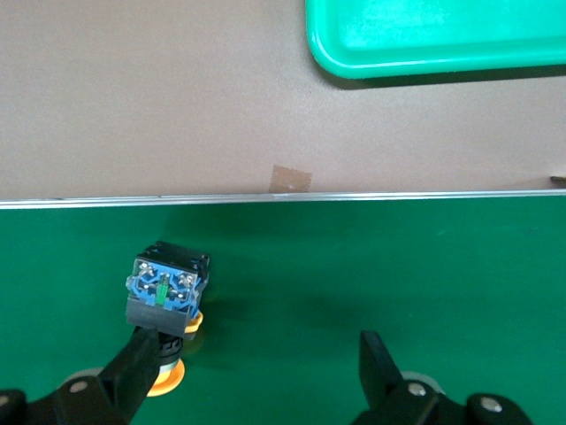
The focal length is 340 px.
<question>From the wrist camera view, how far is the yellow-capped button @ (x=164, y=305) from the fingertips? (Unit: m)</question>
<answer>0.052 m.</answer>
